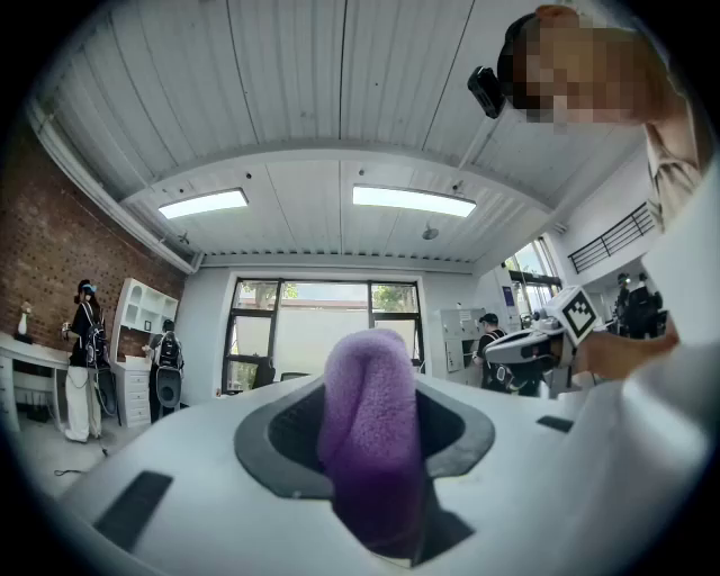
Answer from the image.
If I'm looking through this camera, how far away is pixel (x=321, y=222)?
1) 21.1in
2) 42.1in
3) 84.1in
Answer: 3
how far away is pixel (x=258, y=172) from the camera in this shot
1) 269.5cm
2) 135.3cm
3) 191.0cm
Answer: 2
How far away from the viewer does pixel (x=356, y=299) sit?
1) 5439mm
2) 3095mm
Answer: 2
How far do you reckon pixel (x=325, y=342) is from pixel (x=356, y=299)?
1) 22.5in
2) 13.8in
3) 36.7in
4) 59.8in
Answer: 3
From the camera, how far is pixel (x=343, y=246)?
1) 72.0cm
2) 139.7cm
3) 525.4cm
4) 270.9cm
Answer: 4
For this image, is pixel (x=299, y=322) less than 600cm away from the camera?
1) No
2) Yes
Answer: 2
